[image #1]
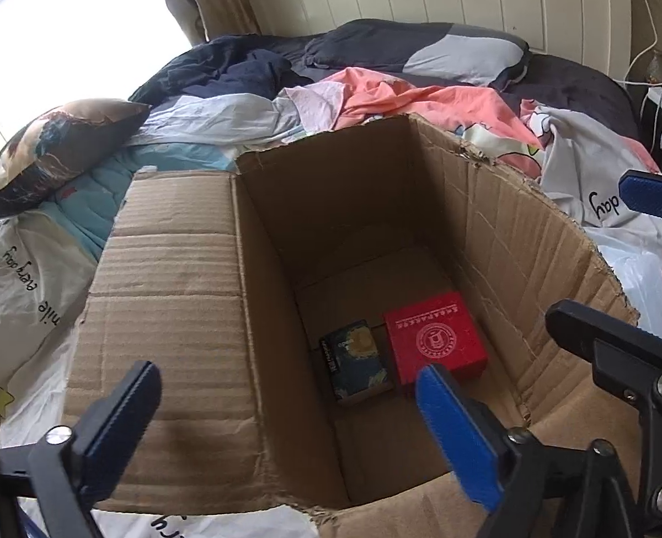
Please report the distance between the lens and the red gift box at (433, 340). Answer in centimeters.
25.3
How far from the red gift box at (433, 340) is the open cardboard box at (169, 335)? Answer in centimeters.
19.4
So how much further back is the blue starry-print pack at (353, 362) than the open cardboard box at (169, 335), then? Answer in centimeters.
13.7
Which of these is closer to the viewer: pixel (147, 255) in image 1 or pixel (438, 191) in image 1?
pixel (147, 255) in image 1
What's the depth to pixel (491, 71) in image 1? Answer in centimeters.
59.7
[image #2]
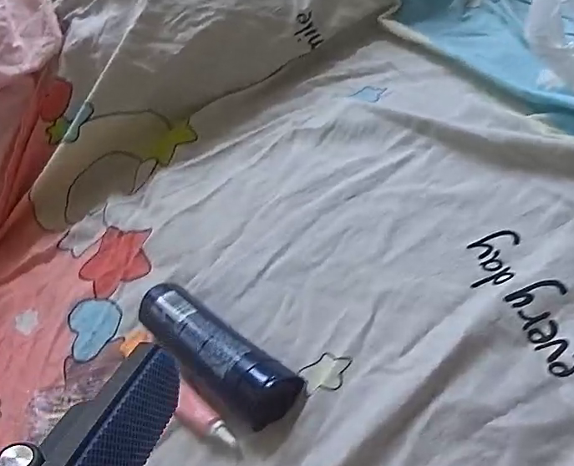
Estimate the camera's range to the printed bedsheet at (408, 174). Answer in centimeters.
37.5
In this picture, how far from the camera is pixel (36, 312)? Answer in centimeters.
44.5
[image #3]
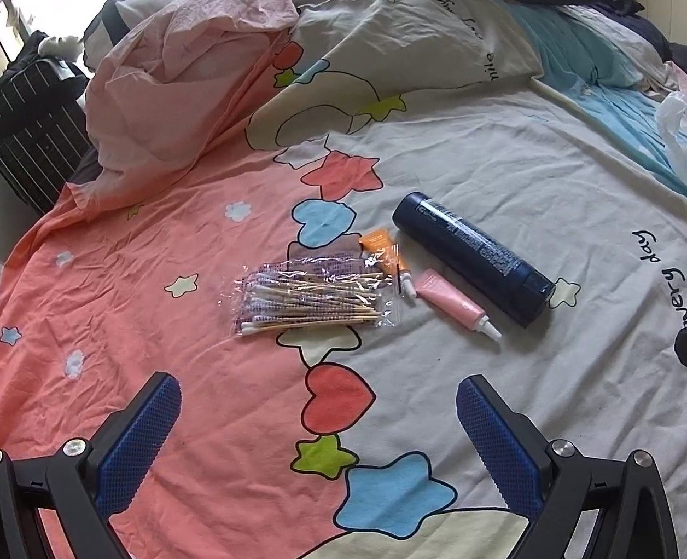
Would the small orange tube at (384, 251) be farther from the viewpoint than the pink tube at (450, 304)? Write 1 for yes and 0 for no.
1
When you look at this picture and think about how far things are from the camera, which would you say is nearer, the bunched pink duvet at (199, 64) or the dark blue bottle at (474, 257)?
dark blue bottle
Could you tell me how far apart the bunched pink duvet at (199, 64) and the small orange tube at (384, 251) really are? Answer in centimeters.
35.3
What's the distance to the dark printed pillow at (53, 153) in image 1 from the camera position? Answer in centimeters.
39.7
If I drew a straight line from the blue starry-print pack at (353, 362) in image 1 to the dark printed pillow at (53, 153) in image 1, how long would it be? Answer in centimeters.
55.6
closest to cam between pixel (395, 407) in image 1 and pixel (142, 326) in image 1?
pixel (142, 326) in image 1
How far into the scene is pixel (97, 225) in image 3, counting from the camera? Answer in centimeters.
38.4
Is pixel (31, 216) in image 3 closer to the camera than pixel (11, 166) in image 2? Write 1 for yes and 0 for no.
0
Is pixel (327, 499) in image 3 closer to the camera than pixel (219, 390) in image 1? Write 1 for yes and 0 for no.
0
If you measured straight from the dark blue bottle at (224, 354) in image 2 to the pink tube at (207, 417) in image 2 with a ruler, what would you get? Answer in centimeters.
4.2
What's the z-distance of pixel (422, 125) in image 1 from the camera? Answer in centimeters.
25.2
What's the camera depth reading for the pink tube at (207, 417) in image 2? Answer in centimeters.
30.3
